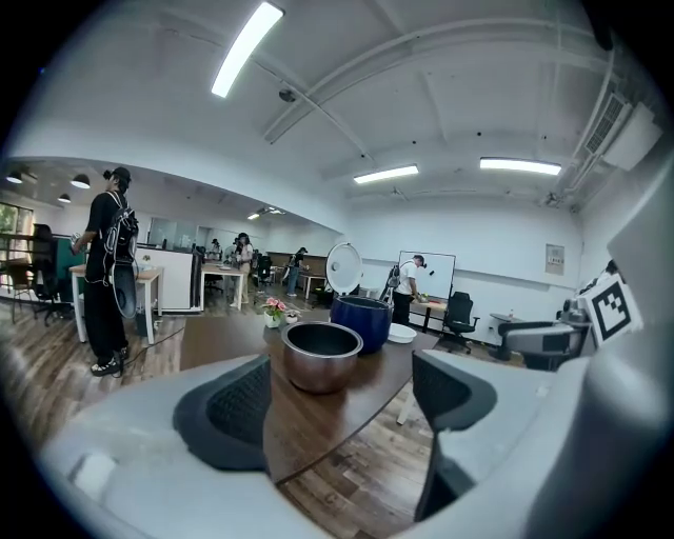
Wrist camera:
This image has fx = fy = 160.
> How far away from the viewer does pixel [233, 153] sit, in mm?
About 2052 mm
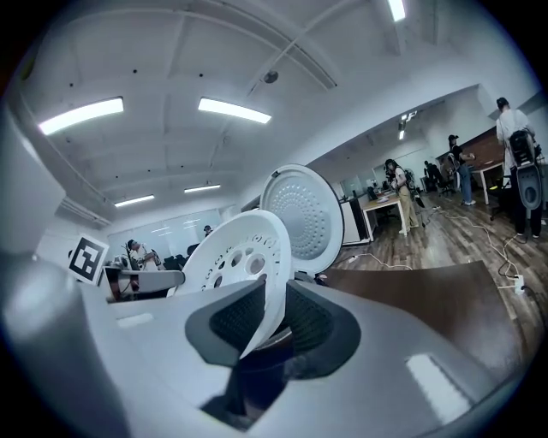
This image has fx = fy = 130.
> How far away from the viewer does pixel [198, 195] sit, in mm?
About 4945 mm
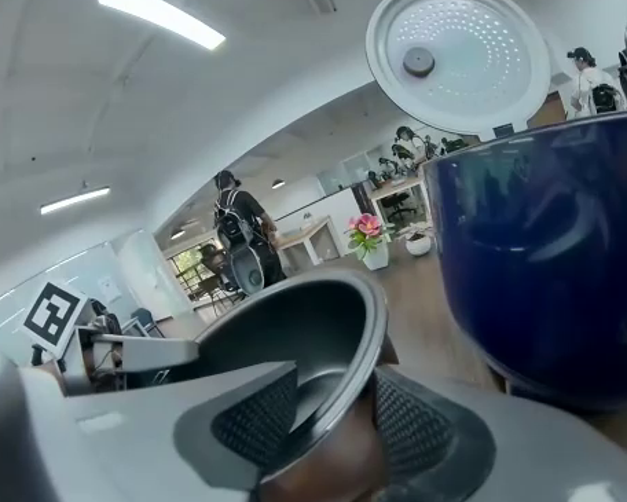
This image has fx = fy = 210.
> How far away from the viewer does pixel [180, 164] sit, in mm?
About 3366 mm
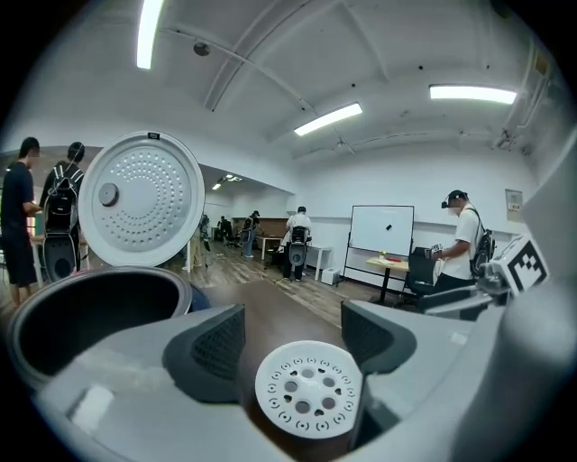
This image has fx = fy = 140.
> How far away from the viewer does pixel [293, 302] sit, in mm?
About 544 mm
